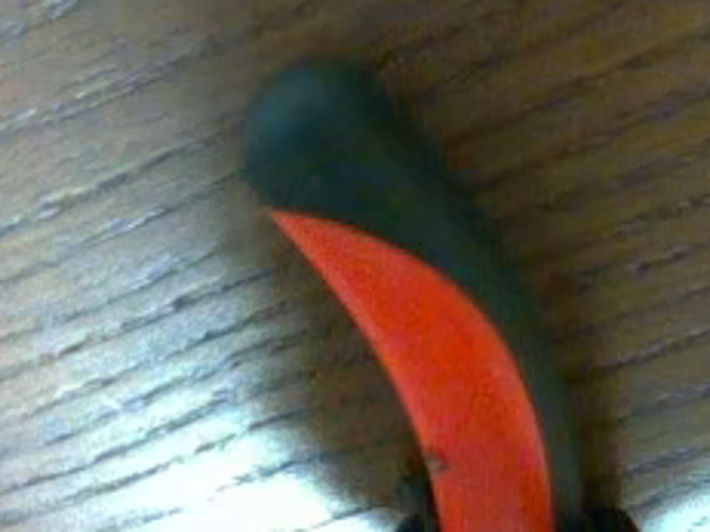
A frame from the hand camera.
Query: Give the 3D distance separating the spot at pixel (x=311, y=78) and the spot at pixel (x=391, y=505). (in cm) Leave out the unit.
Result: 4.2
Query: How far away from the viewer does the spot at pixel (x=10, y=10) sit in cm? Leave out the unit.
Result: 8.6
Query: Say the depth of the spot at pixel (x=311, y=235). (in cm) Leave out the unit.
Result: 8.4
